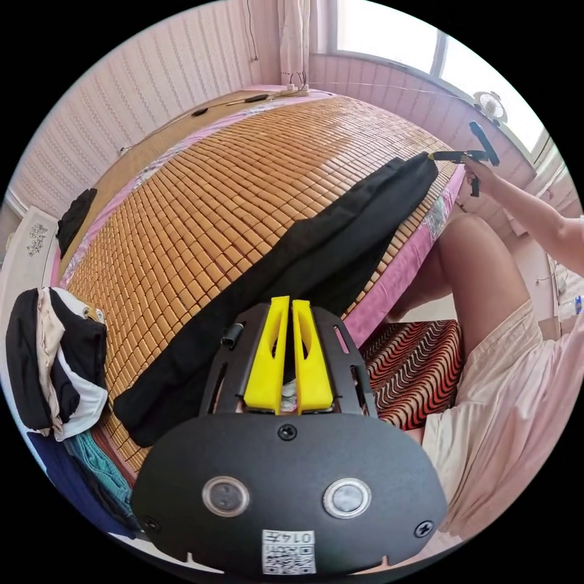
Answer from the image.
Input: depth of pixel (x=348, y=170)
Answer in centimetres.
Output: 38 cm.
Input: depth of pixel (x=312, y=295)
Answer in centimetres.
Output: 29 cm.
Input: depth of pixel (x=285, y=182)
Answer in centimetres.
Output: 38 cm.
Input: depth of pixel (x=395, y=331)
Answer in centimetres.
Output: 48 cm.
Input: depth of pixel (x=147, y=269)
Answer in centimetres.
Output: 33 cm.
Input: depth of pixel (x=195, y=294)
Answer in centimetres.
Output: 30 cm.
